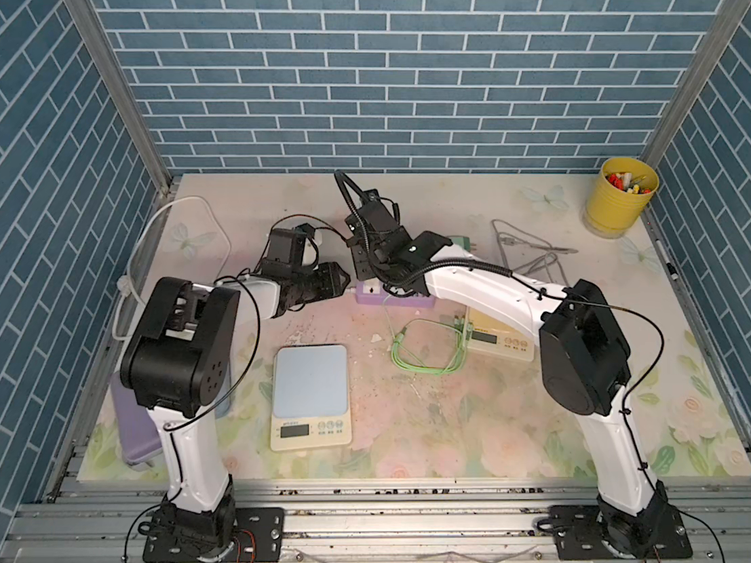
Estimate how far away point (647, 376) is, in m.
0.568
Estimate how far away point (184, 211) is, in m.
1.175
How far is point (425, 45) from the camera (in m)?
0.993
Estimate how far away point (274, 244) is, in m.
0.823
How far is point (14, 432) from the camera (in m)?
0.767
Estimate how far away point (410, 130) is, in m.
1.162
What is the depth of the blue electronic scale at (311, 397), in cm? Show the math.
Actual size ≈ 13.2 cm
Edges: (273, 397), (349, 397)
Apparent size = 349 - 273 = 76 px
Focal length ≈ 500 px
Distance = focal length * actual size / apparent size = 500 * 13.2 / 76 = 86.8 cm
